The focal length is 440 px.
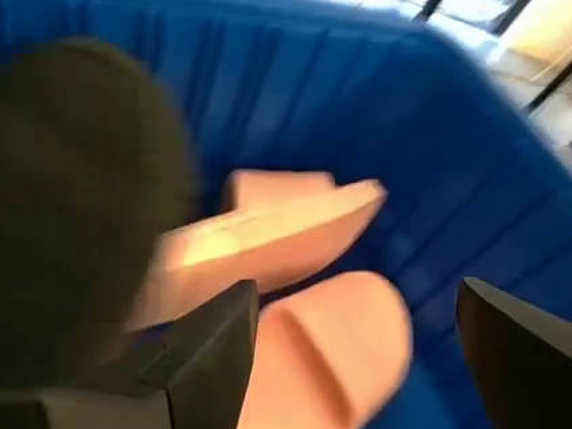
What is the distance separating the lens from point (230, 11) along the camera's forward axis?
0.798ft

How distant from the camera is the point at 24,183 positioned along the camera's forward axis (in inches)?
7.92

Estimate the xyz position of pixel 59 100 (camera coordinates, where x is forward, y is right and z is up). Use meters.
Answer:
(0.207, -0.102, 0.052)

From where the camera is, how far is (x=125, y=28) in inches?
8.75

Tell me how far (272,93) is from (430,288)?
209 mm

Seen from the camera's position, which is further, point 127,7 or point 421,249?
point 421,249

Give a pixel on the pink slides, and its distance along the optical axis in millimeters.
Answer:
(288,227), 255 millimeters

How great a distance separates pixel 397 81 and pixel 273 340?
21.8 cm

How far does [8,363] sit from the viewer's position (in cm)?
18.2

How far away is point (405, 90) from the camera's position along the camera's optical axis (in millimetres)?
346

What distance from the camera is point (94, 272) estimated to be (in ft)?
0.629

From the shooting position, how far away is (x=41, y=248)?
194 mm

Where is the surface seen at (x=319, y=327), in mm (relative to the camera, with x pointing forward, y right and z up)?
(303, 24, -79)

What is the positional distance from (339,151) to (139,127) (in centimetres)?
21.4

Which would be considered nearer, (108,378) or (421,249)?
(108,378)

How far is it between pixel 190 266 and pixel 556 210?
233 mm

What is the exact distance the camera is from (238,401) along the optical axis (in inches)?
3.53

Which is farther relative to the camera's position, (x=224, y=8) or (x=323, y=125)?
(x=323, y=125)
